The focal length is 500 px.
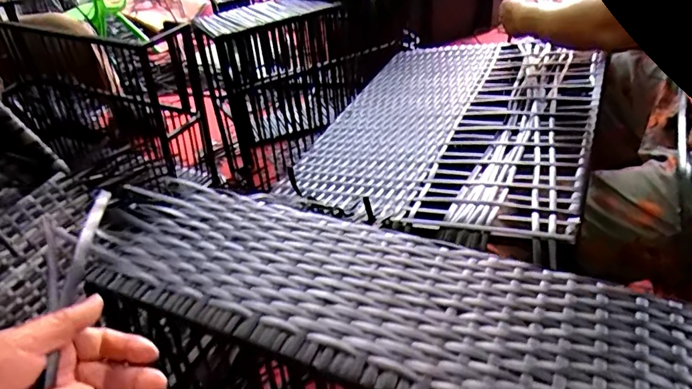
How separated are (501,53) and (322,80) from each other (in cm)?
62.9

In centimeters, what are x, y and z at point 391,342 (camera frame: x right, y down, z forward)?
(3.9, 12.7, 42.9)

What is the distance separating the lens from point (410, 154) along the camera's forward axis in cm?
86.7

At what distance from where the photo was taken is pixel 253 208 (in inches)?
23.92

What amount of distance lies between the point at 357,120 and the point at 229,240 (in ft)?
1.721

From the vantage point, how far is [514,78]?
3.371 feet

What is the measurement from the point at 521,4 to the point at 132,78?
1.686m

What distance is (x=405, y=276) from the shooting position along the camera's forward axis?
0.491 m

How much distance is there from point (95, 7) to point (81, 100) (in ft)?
2.862

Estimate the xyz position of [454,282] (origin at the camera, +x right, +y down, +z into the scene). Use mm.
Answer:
(104, 84, 482)

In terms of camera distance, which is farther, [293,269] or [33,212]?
[33,212]

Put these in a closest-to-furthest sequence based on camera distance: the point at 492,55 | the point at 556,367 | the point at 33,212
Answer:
the point at 556,367
the point at 33,212
the point at 492,55

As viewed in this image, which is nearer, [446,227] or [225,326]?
[225,326]

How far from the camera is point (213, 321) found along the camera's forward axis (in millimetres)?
467

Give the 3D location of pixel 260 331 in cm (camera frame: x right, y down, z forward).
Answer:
(-7.7, 12.3, 45.2)

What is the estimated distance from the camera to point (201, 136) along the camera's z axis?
1.611 meters

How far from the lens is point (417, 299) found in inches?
18.40

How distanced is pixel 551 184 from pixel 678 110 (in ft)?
1.060

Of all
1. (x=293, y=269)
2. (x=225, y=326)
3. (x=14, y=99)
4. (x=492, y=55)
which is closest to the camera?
(x=225, y=326)

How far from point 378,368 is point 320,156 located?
558mm

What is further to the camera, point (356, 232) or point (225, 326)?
point (356, 232)

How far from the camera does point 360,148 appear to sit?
91.9 centimetres

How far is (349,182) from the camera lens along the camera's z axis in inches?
32.77
